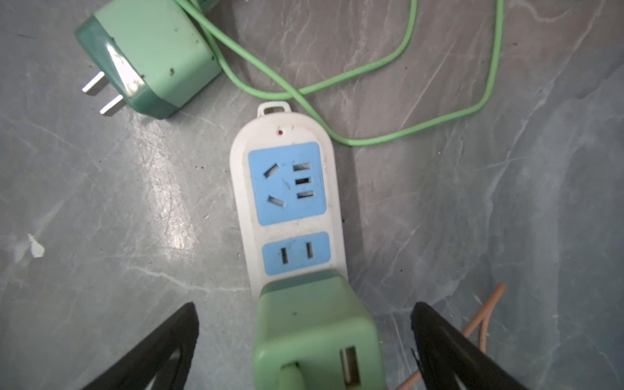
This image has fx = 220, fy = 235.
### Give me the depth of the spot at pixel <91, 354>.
The spot at pixel <91, 354> sits about 139 millimeters away.

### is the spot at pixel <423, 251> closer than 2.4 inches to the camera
no

